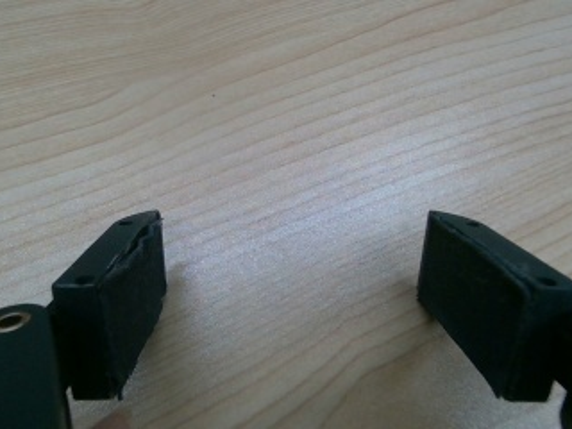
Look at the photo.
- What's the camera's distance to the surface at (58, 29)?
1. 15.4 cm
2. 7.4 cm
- 1
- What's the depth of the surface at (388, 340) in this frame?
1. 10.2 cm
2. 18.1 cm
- 1
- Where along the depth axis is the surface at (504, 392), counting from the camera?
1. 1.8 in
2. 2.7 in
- 2
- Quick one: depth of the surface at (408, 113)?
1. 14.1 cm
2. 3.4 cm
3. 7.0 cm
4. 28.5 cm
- 1
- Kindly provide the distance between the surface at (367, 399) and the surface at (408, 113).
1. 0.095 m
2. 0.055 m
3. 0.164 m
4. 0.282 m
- 1
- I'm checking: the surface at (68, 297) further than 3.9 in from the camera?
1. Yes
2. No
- 2
